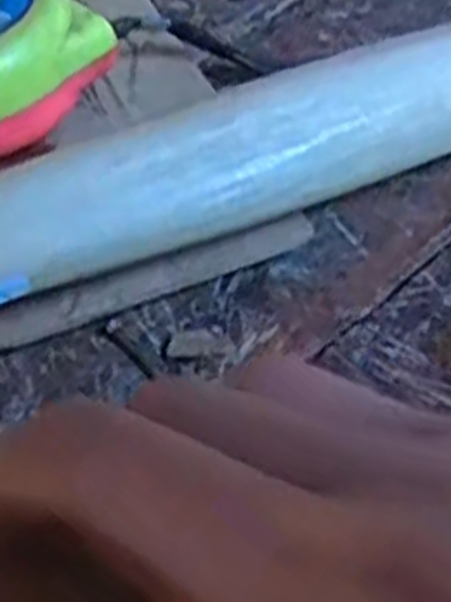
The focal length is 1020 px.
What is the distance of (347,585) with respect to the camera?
12.7 centimetres

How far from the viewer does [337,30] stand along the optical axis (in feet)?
1.184

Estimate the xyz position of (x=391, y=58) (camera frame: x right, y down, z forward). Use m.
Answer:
(0.043, -0.063, 0.270)

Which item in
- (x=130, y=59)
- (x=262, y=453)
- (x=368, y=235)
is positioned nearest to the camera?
(x=262, y=453)

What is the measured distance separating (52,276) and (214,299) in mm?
54

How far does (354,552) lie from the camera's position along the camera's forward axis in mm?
130

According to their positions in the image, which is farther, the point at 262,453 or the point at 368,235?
the point at 368,235

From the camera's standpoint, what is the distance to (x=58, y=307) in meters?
0.263

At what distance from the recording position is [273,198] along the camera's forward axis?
0.251 meters

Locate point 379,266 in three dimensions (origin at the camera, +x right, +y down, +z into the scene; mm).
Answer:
(42, -9, 281)

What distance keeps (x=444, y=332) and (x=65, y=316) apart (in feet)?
0.322

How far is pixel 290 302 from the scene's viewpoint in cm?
27.5

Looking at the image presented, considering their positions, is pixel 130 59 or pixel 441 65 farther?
pixel 130 59

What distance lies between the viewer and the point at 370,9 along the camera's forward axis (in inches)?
14.51

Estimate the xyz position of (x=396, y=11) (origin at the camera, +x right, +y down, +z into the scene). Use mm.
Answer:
(59, -100, 364)

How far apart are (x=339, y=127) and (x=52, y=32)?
0.083 metres

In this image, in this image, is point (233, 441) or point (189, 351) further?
point (189, 351)

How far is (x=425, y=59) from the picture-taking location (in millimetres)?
271

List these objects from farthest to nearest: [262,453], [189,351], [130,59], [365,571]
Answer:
1. [130,59]
2. [189,351]
3. [262,453]
4. [365,571]

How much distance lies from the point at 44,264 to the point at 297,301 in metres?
0.072

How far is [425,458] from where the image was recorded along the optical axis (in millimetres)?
146

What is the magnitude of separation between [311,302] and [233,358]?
0.028 m
